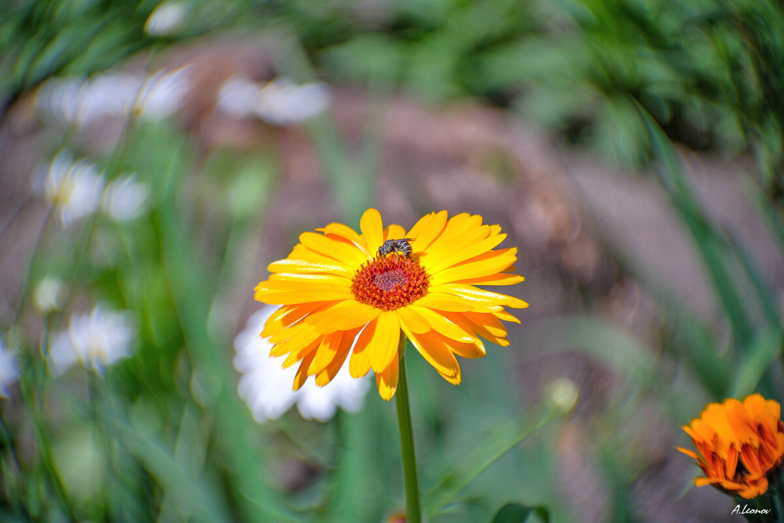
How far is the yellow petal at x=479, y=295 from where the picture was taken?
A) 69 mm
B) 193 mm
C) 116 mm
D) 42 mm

C

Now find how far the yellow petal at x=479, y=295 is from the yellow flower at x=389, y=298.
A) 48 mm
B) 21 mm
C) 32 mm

B

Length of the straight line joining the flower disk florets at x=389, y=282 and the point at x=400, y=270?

6 mm.

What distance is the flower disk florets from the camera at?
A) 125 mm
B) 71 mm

A

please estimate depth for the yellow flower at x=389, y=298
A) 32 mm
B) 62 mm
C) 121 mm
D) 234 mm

C

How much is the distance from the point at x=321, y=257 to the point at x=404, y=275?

22 mm.

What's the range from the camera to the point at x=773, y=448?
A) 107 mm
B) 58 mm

A

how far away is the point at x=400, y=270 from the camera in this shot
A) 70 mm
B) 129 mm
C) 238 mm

B

